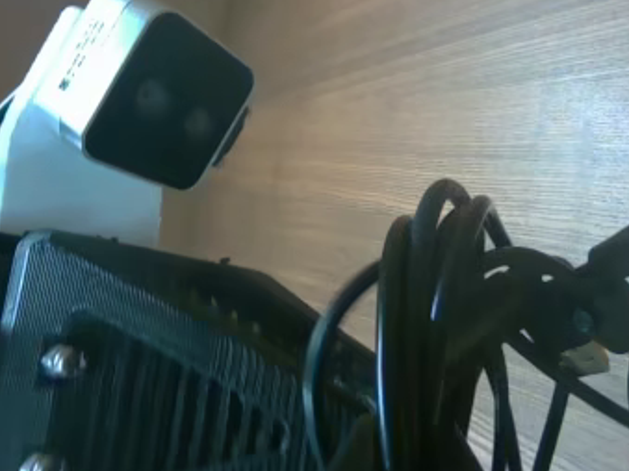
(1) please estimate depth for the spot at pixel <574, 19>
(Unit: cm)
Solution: 35.4 cm
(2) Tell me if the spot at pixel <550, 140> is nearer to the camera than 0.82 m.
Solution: yes
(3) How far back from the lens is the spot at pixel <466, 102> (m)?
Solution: 0.432 m
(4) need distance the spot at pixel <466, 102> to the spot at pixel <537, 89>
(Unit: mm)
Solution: 66 mm
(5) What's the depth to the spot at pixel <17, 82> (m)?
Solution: 0.811 m
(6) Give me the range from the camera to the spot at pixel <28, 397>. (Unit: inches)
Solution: 4.9 in
